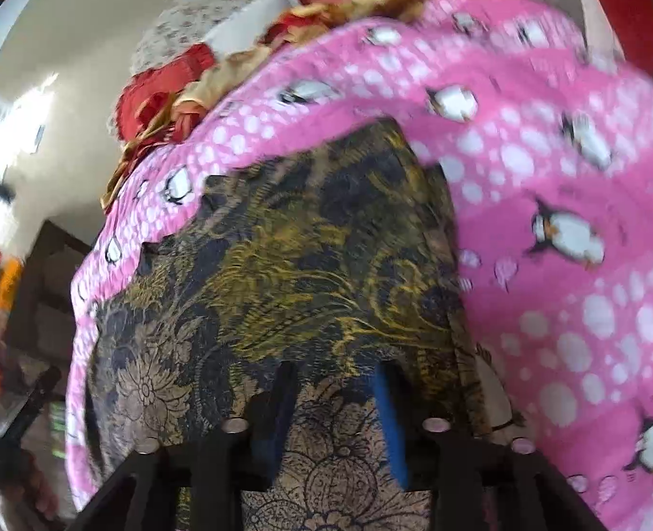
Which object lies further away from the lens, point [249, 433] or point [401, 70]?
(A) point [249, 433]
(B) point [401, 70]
B
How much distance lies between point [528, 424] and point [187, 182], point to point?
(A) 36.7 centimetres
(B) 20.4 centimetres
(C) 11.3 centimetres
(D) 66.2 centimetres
A
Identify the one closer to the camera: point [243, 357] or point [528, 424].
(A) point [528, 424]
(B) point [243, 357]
A
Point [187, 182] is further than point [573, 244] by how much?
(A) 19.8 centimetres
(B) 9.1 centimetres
A
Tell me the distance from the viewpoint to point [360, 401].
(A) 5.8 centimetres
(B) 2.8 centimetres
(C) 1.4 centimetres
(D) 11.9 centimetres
D
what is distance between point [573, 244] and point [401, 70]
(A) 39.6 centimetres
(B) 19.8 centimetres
B
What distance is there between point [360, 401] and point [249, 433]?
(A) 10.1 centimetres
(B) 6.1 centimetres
B
